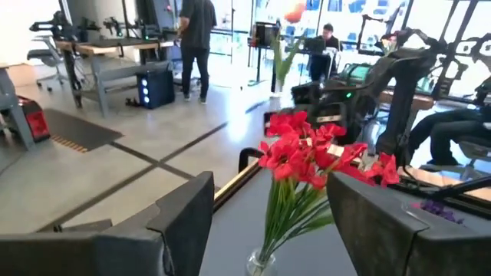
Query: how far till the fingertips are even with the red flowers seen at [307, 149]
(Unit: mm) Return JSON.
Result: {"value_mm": 159}
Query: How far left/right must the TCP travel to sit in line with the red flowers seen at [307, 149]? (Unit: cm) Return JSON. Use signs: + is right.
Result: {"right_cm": 5.5}
